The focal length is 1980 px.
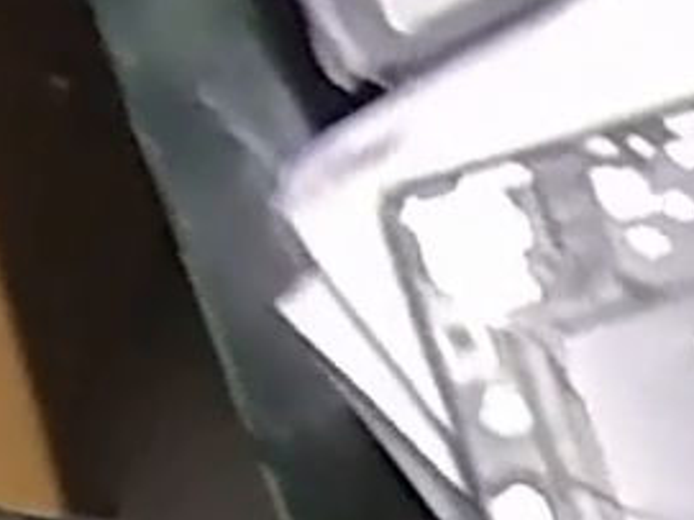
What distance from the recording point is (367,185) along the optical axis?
66.8 cm

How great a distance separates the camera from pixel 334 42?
2.636 ft

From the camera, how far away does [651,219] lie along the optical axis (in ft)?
2.141

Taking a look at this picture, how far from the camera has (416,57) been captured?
2.446 feet

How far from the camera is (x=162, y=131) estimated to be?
33.73 inches

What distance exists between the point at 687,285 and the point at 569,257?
0.041 meters

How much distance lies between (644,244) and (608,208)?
17mm

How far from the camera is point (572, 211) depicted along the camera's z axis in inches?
25.67

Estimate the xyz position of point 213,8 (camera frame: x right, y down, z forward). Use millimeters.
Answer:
(-58, -111, 881)

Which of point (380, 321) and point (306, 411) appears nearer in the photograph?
point (380, 321)

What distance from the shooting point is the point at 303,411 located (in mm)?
793

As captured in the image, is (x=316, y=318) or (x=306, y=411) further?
(x=306, y=411)

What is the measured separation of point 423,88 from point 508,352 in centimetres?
12.7

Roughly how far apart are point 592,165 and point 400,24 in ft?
0.403

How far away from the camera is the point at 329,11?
2.602 feet

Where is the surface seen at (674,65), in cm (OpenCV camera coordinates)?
(12.0, -7.2, 72.1)

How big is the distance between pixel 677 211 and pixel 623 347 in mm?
51

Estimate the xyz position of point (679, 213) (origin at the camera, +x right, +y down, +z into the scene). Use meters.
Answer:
(0.111, -0.015, 0.654)

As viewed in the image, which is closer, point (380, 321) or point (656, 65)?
point (380, 321)

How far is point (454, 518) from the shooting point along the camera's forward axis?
24.91 inches

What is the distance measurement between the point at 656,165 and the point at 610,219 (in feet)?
0.082
